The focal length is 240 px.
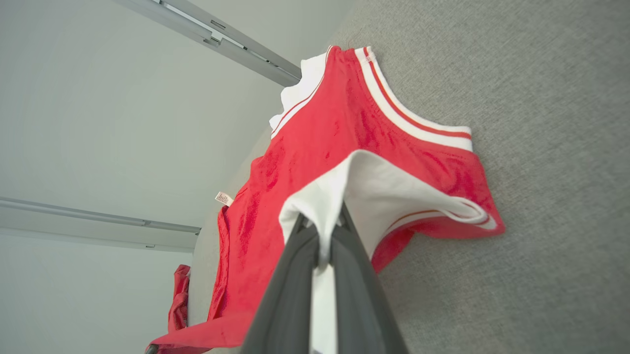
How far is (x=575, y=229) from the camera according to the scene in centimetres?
11.2

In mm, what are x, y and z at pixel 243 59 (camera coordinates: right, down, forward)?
(-195, -326, 664)

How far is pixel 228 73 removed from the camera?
0.69m

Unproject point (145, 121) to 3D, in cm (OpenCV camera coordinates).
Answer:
(-50.9, -16.9, 71.9)

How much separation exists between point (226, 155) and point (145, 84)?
1.093 feet

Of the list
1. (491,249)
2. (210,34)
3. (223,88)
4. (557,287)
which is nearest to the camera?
(557,287)

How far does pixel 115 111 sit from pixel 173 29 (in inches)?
12.04

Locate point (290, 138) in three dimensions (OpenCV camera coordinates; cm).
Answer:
(-3.3, -5.2, 33.1)

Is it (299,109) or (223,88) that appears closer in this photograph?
(299,109)

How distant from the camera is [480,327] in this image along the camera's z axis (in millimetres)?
132

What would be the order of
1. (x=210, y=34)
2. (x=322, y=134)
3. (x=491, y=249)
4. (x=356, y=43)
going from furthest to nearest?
(x=210, y=34), (x=356, y=43), (x=322, y=134), (x=491, y=249)

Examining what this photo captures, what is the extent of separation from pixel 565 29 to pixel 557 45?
0.01m

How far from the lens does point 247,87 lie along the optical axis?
730 millimetres

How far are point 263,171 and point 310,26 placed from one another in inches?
18.48

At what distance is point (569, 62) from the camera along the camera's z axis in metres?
0.13

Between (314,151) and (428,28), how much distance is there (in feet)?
0.53

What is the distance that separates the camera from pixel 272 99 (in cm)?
77.6

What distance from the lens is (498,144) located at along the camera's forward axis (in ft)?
0.48

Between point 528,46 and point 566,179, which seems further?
point 528,46

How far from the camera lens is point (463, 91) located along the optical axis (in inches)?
6.85

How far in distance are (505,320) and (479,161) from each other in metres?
0.09

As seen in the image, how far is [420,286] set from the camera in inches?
6.33
